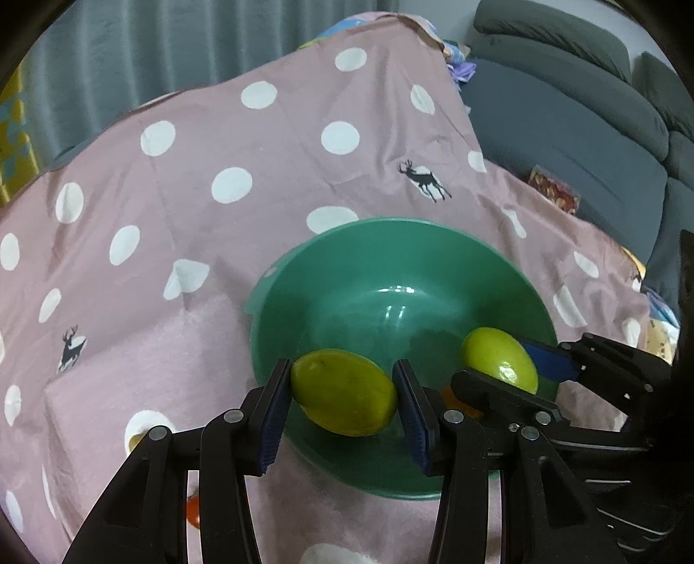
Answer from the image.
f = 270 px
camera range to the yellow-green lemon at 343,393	96mm
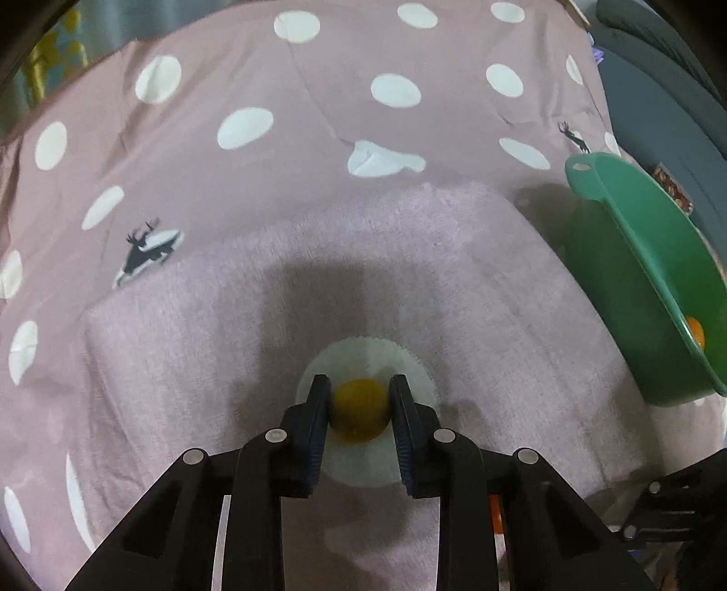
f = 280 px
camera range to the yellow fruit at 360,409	104mm
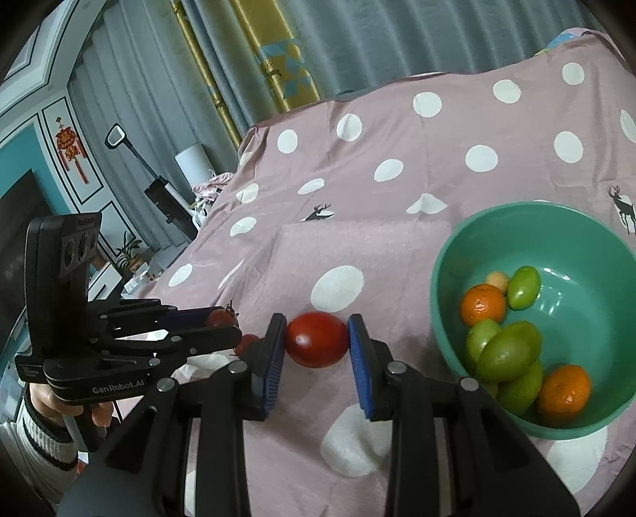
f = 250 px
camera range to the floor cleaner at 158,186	1182mm
